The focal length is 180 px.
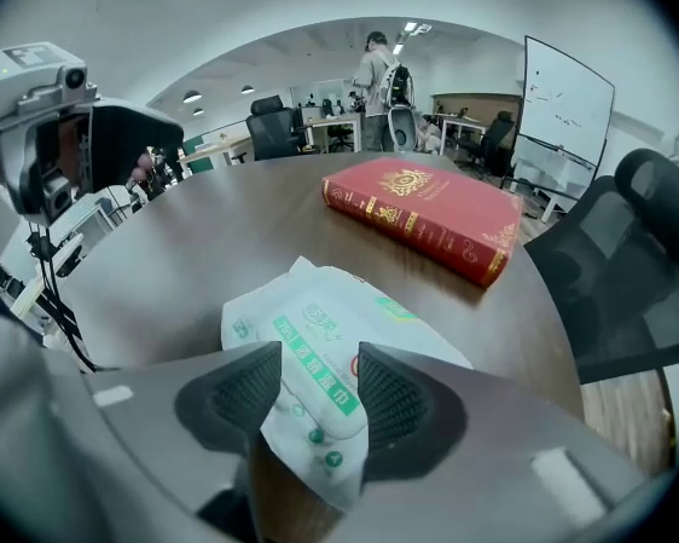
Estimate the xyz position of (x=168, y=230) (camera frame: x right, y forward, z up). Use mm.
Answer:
(-409, 324, 92)

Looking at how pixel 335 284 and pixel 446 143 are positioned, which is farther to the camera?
pixel 446 143

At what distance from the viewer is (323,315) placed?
13.3 centimetres

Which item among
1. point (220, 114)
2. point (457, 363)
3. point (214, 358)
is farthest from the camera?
point (220, 114)

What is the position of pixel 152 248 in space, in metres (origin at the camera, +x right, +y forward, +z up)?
(-0.402, 0.278, 0.041)

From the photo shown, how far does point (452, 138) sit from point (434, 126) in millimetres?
563

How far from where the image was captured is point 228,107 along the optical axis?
2.874 meters

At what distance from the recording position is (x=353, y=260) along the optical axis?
220mm

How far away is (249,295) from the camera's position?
161mm

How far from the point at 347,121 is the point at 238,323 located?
3.163 meters

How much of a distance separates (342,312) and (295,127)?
246.6 centimetres

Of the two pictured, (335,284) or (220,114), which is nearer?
(335,284)

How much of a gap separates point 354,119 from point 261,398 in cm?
325.2

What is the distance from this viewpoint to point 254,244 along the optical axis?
0.255 metres

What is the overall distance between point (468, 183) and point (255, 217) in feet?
1.240

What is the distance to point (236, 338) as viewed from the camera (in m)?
0.127

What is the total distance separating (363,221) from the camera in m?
0.270

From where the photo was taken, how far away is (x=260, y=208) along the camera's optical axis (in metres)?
0.338

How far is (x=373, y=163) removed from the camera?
1.052 feet

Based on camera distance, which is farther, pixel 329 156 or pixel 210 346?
pixel 329 156

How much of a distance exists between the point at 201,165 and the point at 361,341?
162.08 inches

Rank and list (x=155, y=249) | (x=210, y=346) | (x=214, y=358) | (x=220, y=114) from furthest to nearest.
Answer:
(x=220, y=114) > (x=155, y=249) > (x=210, y=346) > (x=214, y=358)

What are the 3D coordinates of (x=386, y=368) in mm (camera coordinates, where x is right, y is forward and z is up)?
(23, 85, -48)
